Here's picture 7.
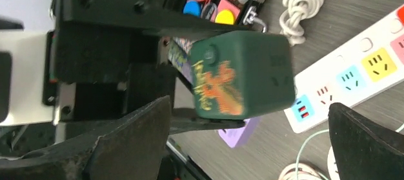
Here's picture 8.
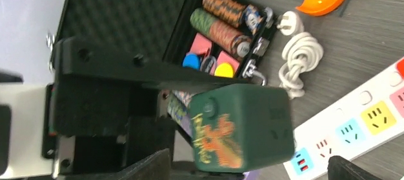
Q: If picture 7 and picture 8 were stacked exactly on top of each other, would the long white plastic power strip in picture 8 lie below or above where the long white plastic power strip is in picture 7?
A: below
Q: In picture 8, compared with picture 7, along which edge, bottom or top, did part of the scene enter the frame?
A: top
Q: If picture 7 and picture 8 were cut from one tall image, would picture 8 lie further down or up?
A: up
